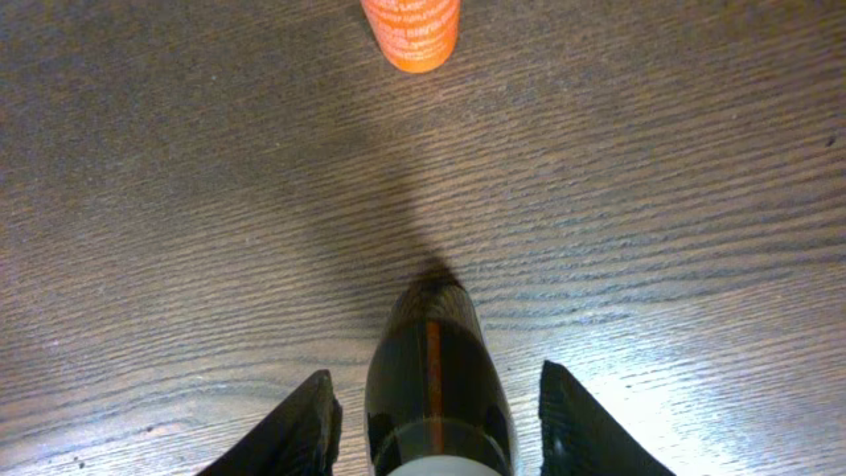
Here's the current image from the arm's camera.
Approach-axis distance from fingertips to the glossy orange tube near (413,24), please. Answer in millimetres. 51
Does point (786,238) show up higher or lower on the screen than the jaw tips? higher
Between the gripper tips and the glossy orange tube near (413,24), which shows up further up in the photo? the glossy orange tube near (413,24)
